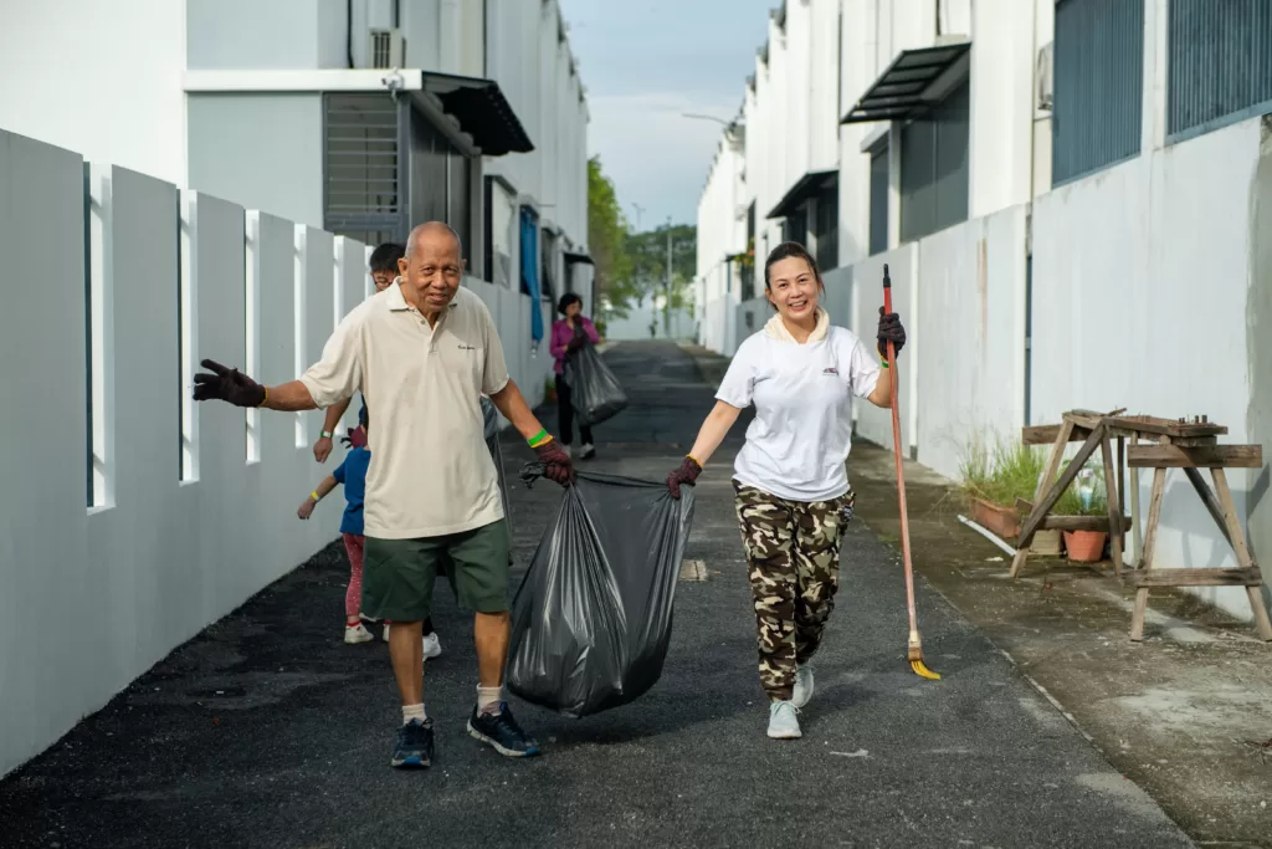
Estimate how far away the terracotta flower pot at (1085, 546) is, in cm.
946.9
